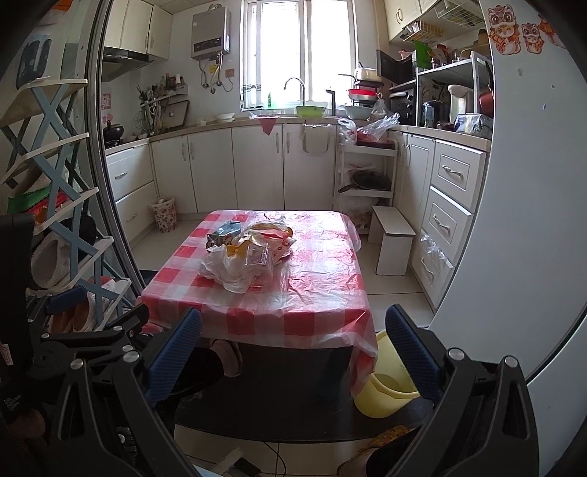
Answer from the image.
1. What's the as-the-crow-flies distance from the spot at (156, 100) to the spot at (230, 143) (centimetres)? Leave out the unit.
111.2
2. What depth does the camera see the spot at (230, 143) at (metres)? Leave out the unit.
1.465
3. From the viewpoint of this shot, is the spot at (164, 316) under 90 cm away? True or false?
true
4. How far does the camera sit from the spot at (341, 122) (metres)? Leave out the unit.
1.256
